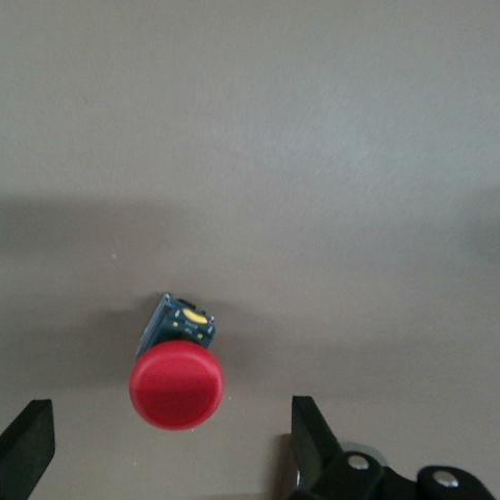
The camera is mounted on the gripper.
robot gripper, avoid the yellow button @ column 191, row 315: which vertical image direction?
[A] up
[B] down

[B]

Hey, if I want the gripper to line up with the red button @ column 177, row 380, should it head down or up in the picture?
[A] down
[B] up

[B]

